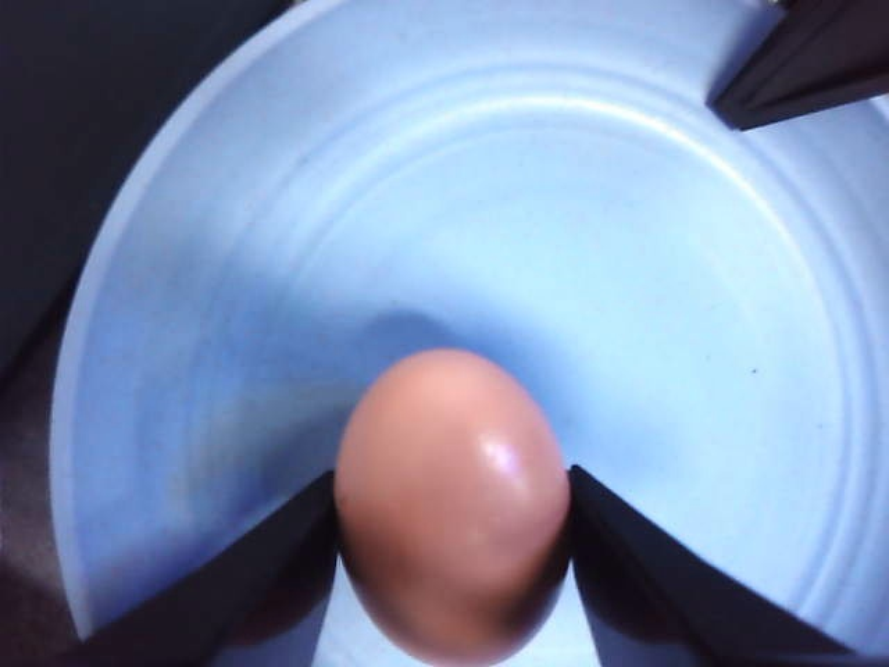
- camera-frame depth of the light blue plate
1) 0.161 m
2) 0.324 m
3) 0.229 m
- 1
